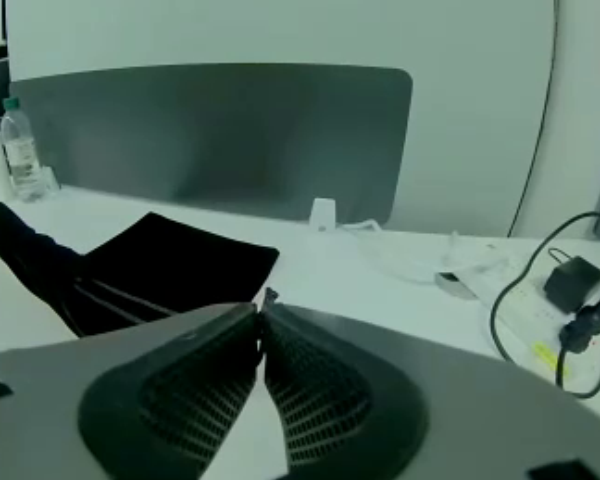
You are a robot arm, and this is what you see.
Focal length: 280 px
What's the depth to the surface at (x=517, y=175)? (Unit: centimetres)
63.0 centimetres, roughly.
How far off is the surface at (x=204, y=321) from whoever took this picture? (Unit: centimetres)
Around 9.8 centimetres.
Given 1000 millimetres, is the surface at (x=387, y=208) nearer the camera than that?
Yes.
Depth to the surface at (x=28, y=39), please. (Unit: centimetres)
Approximately 54.1 centimetres.
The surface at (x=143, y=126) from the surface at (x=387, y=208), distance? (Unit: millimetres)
420 millimetres
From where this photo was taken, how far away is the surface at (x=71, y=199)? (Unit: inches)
Around 18.5 inches.
